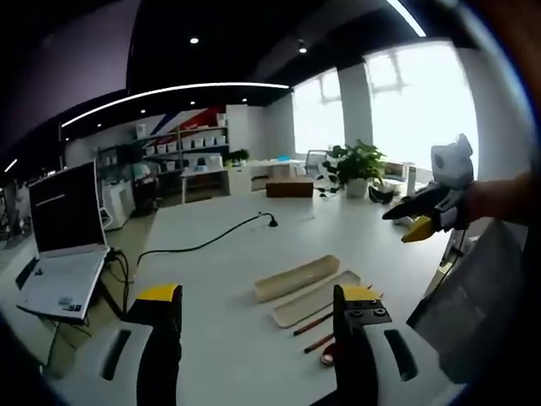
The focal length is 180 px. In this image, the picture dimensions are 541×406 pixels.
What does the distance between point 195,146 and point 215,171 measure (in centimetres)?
251.3

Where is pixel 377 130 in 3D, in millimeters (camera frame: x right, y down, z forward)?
(1774, -1159, 2201)

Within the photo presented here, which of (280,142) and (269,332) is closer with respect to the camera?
(269,332)

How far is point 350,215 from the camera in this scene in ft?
2.565

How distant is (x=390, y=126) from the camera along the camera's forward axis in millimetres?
1962

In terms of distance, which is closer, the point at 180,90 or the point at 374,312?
the point at 374,312

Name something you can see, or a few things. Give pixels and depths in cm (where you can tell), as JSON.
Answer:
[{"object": "open laptop", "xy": [60, 245]}, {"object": "potted plant", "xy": [355, 167], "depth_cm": 96.5}]

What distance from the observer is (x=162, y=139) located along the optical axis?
4.801 m

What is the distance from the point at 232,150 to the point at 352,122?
3.839m

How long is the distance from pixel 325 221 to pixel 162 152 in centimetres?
550.5

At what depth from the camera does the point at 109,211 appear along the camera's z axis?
97.04 inches

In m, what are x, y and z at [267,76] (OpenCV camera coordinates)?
(0.097, -3.205, 3.634)

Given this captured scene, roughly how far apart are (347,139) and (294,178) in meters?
2.261

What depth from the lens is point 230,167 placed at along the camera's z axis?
3.197 meters

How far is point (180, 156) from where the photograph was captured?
4.899 meters

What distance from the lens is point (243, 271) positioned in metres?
0.465

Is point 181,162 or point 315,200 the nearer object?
point 315,200

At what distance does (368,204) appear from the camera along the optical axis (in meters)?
0.908
